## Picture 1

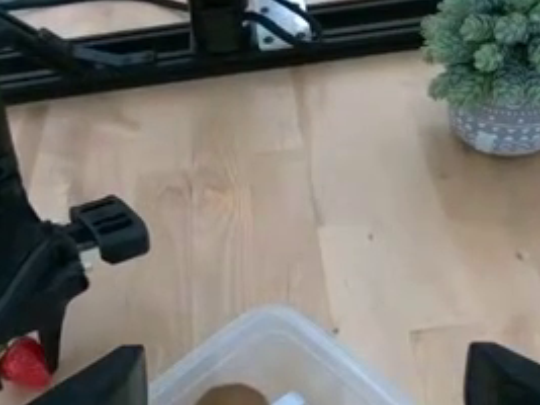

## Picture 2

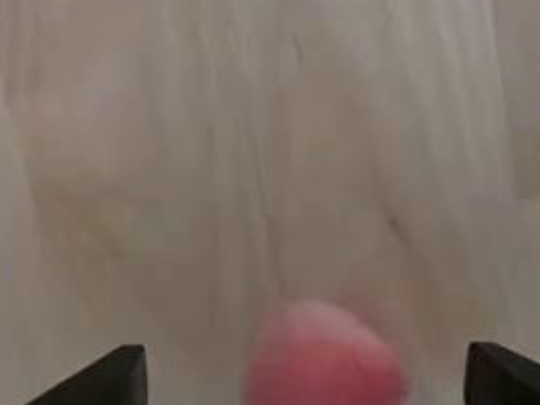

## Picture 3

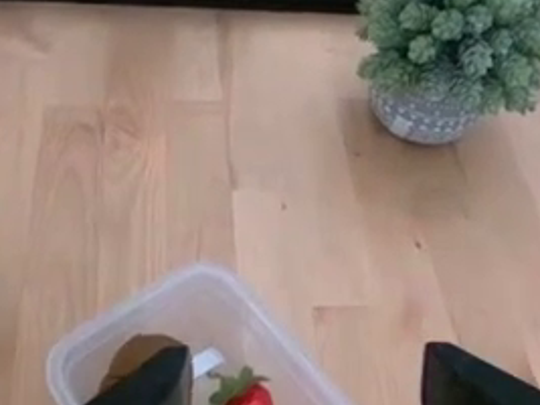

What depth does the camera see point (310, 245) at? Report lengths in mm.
about 463 millimeters
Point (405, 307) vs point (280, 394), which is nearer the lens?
point (280, 394)
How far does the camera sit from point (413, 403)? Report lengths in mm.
about 401 millimeters
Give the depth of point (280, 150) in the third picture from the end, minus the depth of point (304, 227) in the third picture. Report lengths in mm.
81 millimeters
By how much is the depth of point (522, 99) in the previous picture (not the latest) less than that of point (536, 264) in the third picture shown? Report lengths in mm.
359 millimeters
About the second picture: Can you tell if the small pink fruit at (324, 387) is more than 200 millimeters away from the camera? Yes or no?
no
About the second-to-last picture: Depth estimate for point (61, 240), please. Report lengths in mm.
about 133 millimeters
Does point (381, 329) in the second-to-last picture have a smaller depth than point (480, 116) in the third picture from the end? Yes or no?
yes
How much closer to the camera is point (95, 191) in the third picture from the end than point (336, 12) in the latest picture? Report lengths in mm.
89 millimeters
